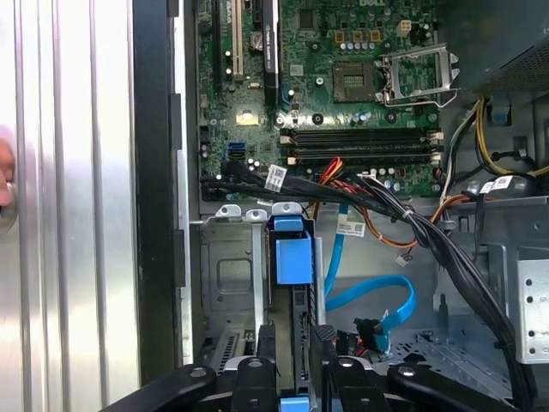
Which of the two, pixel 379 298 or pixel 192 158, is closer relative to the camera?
pixel 192 158

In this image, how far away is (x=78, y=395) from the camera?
0.35 meters

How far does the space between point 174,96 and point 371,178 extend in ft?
0.63

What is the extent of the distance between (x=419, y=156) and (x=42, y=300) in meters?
0.41

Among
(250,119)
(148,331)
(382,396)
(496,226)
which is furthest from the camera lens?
(250,119)

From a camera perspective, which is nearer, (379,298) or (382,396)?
(382,396)

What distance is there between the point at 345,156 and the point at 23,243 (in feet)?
1.13

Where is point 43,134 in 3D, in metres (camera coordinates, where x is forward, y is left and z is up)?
(0.358, 0.243, 0.080)

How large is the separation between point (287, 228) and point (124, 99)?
26.6 cm

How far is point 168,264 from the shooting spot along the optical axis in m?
0.18

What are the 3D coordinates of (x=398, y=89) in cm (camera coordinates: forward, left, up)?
(34.0, -12.7, 12.1)

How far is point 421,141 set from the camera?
339 millimetres

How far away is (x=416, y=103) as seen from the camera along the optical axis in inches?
13.19

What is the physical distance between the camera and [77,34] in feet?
1.18

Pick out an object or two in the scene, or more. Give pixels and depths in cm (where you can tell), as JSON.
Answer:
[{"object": "blue flat wire", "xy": [373, 282]}, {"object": "disk", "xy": [292, 258], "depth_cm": 20.1}]

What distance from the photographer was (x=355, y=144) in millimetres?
338

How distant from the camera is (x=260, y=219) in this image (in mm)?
201

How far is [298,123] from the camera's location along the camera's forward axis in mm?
347
